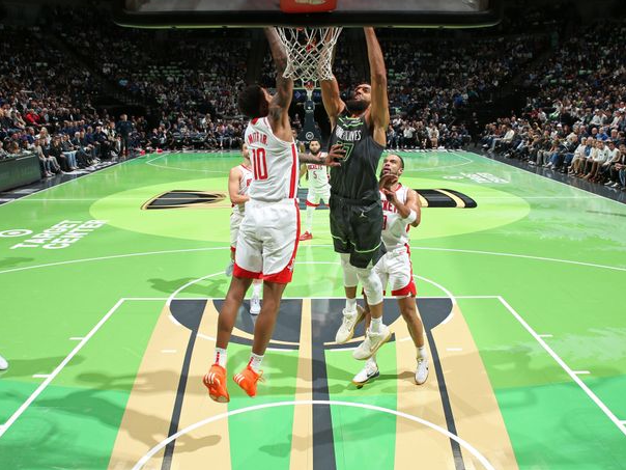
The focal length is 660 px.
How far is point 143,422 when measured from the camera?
5070 millimetres

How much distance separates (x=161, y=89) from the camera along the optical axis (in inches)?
1442

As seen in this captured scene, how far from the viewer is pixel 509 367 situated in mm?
6051

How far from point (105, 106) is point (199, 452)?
32.4 m

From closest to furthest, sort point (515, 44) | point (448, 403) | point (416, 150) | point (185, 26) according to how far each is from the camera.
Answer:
point (185, 26), point (448, 403), point (416, 150), point (515, 44)

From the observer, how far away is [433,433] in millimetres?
4867

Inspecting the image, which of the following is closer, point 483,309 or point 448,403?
point 448,403

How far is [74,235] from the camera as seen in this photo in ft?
40.0

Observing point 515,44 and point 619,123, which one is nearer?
point 619,123

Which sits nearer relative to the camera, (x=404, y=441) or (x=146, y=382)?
(x=404, y=441)

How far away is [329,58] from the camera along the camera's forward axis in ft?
26.1

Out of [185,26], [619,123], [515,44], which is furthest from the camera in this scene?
[515,44]

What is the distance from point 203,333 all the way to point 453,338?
8.47 ft

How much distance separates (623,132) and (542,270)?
13168 mm

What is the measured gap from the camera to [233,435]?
15.9ft

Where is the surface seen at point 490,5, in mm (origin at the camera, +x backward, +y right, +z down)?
(-4465, 1195, -1540)

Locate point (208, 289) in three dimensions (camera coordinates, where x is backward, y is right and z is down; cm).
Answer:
(-857, -134, 71)

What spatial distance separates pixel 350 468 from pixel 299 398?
110 centimetres

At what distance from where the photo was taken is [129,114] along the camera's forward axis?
34.8m

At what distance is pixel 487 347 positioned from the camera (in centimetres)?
654

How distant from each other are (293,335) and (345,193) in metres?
2.08

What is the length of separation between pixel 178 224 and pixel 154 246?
6.46 feet

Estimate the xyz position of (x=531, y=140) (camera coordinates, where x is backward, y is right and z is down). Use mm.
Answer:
(-26156, 8593, -3714)
